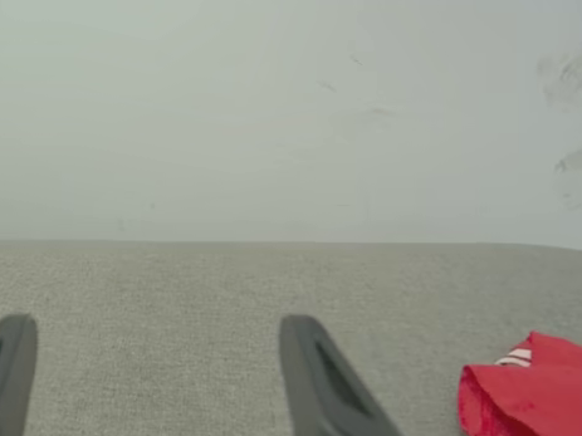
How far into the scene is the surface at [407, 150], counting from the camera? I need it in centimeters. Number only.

68.8

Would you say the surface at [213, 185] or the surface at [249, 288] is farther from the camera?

surface at [213, 185]

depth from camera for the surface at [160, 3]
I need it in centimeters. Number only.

60.7

